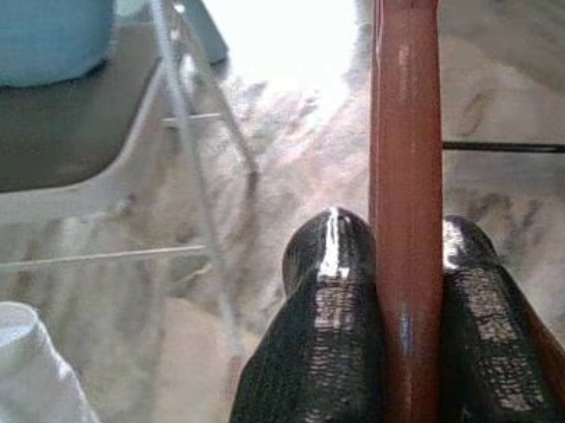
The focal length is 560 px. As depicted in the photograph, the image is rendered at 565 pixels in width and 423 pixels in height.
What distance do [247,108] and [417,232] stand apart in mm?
1266

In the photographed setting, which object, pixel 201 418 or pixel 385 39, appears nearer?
pixel 385 39

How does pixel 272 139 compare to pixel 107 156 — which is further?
pixel 272 139

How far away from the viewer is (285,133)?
122.8 cm

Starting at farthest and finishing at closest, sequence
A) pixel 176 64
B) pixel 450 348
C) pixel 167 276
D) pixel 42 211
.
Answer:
pixel 167 276
pixel 176 64
pixel 42 211
pixel 450 348

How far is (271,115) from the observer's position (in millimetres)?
1275

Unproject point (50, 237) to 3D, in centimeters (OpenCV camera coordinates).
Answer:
(-45.6, 5.3, 116.8)

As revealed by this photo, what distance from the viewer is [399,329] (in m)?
0.067

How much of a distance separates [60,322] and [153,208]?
0.275 metres

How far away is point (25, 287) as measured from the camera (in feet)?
3.615

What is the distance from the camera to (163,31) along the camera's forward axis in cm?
76.1

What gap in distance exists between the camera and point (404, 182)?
71 mm

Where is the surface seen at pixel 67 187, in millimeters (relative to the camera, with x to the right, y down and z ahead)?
(-225, -25, 621)

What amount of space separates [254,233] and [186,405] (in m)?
0.331

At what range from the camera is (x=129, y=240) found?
1.124 meters

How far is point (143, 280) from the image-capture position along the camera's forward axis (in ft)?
3.454

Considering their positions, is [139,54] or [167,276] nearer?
[139,54]

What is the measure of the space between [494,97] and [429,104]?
3.936 feet

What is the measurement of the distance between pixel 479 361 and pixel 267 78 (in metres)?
1.353

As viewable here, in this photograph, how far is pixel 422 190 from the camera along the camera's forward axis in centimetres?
7.0

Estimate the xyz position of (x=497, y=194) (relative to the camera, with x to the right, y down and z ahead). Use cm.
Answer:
(39.8, -3.1, 100.2)

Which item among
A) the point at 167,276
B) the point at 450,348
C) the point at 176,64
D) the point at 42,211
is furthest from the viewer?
the point at 167,276

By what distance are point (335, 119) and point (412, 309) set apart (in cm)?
118.3
